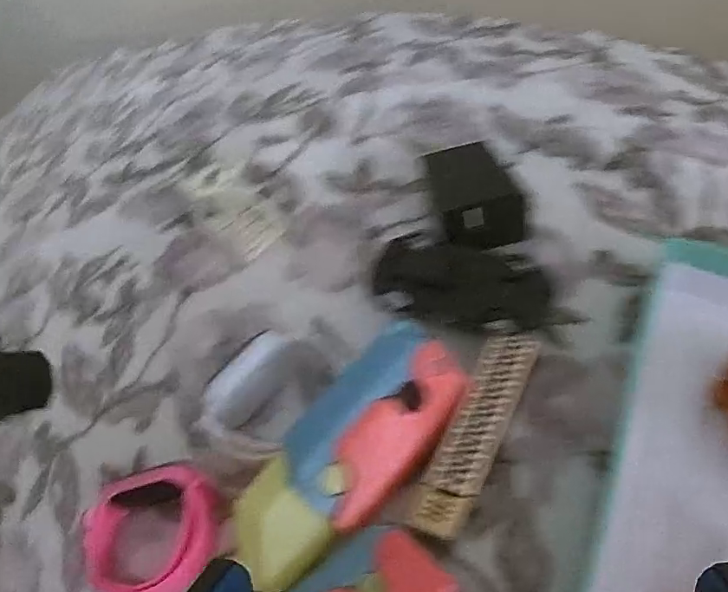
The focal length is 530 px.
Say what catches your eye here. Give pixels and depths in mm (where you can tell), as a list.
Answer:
- tan strip (486, 421): 174 mm
- teal-edged tray (642, 404)

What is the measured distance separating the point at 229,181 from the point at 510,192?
137 millimetres

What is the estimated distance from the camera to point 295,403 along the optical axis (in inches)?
8.62

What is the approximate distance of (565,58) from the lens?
0.364 metres

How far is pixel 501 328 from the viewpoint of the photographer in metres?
0.196

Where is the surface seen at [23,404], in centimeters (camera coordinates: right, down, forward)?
(-12.5, 3.1, 16.2)

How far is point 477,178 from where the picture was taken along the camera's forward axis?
24.1 centimetres

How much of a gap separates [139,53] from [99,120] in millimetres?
183

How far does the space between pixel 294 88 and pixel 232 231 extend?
167 mm

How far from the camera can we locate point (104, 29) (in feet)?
2.181

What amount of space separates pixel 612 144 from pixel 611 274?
0.100 m

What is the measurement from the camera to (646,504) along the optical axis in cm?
15.6

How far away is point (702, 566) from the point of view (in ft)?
0.448

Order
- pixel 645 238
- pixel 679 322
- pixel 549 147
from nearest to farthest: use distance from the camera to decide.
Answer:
pixel 679 322
pixel 645 238
pixel 549 147

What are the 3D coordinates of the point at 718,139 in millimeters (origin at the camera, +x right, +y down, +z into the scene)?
(216, -113, 277)

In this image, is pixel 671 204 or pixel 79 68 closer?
pixel 671 204

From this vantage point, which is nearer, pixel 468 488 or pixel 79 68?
pixel 468 488

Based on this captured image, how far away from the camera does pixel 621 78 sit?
0.336m
